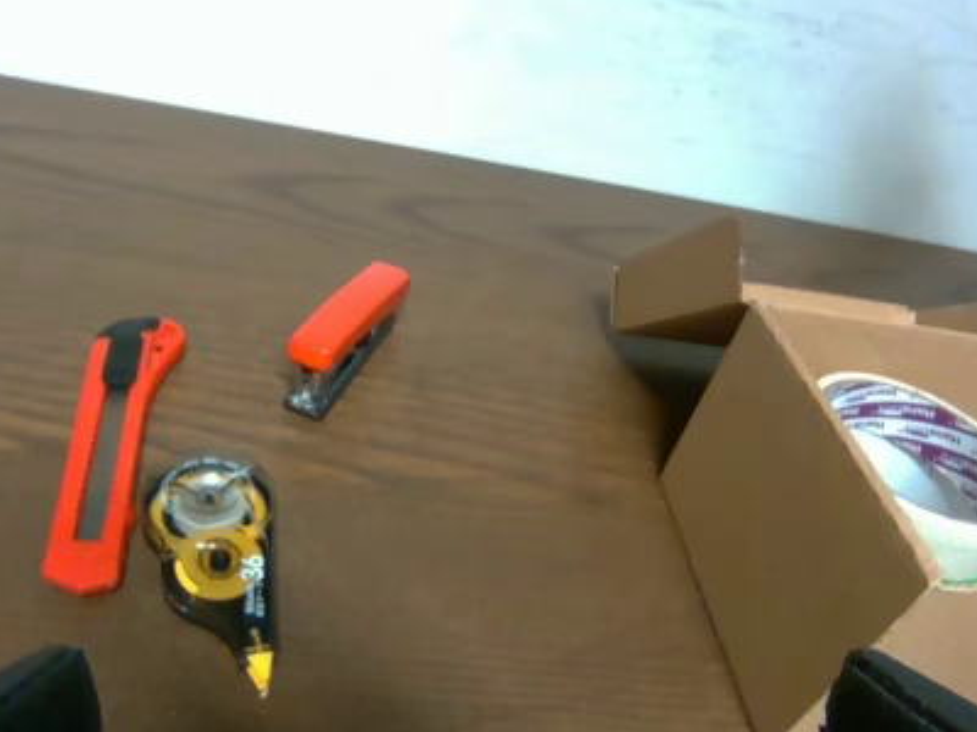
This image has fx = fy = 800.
<question>Camera distance of the white roll, in meters? No need to be exact.</question>
<answer>0.31 meters.</answer>
<question>Looking at the image, how far left or right of the fingertips is the white roll, in meters? No need to be exact.</question>
<answer>0.20 meters right.</answer>
